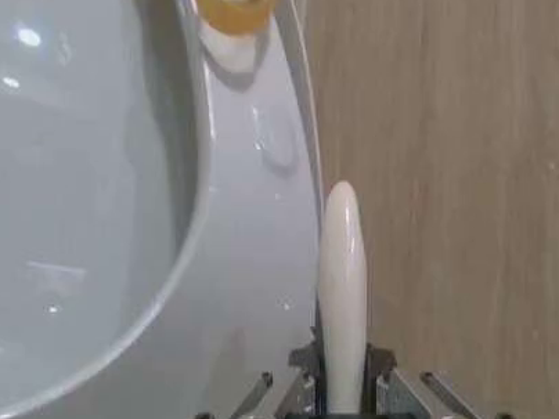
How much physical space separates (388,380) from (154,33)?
0.795 feet

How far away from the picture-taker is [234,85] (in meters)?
0.299

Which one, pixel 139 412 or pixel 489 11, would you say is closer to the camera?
pixel 139 412

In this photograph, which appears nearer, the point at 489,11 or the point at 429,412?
the point at 429,412

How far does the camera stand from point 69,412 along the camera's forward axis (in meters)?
0.202

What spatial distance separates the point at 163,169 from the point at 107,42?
0.279 feet

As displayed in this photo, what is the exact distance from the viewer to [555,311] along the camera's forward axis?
0.404 meters

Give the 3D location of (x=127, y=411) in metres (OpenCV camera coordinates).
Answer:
(-0.071, 0.072, 0.219)

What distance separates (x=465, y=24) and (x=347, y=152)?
209 millimetres

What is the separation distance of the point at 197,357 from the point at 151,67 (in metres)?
0.154

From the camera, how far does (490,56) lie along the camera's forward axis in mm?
499

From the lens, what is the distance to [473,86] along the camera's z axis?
0.508m

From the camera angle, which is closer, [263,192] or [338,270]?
[338,270]

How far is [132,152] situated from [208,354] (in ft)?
0.373

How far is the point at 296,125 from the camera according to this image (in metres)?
0.321

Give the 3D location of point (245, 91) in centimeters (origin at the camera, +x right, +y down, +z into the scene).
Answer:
(-2.2, -5.8, 30.3)

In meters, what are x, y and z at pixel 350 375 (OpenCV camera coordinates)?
(0.026, 0.046, 0.161)

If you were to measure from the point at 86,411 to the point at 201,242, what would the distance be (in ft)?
0.264

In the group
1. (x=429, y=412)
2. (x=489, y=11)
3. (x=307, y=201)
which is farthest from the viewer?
(x=489, y=11)

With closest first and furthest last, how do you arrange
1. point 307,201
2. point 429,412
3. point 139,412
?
point 429,412, point 139,412, point 307,201

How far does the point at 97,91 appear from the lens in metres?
0.304

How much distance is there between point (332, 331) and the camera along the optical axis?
0.162 metres

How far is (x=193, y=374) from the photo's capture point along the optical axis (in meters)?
0.239
